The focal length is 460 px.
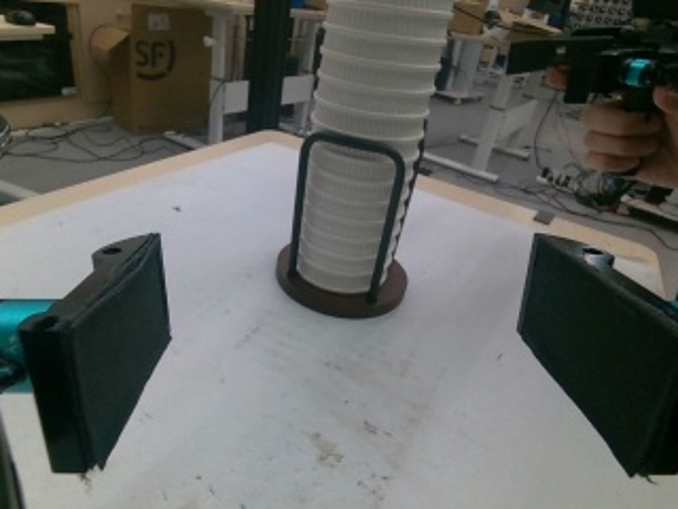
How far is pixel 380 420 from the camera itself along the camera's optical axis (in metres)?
0.266

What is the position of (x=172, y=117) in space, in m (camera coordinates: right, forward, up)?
(-0.945, 2.537, 0.775)

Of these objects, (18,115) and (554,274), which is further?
(18,115)

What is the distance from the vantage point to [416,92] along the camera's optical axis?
0.929 feet

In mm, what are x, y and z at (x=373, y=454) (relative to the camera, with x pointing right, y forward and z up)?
(18, 246, -106)

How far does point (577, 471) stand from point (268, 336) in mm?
196

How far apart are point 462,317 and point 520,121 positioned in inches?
115.29

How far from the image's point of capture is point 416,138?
0.305 m

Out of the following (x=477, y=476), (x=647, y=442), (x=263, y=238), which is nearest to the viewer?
(x=647, y=442)

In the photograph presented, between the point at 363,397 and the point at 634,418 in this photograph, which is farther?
the point at 363,397

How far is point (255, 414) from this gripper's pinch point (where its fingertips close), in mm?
169

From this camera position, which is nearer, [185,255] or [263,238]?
[185,255]

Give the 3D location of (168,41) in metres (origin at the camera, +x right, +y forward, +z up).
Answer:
(-0.891, 2.327, 1.112)

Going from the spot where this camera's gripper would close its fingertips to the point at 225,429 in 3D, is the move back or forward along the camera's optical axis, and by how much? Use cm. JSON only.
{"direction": "forward", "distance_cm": 12.8}

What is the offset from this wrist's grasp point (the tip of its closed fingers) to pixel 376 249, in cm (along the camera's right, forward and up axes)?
(2.5, 21.7, 1.1)

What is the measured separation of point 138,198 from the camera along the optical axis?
452 millimetres

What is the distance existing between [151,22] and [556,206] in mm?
2290

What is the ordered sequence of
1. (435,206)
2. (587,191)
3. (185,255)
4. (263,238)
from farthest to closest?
(587,191) → (435,206) → (263,238) → (185,255)

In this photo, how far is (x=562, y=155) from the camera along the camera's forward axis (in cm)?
322.0

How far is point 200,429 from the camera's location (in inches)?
9.42

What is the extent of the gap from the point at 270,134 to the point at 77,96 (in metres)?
2.272

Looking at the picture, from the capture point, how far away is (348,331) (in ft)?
1.086

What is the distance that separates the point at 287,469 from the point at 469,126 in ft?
12.589

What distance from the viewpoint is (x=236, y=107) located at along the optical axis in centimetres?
224.1

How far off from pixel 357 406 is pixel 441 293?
6.09 inches

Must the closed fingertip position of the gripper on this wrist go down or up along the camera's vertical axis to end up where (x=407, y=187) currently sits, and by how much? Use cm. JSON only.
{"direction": "up", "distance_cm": 5.5}

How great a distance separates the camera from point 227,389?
0.266 m
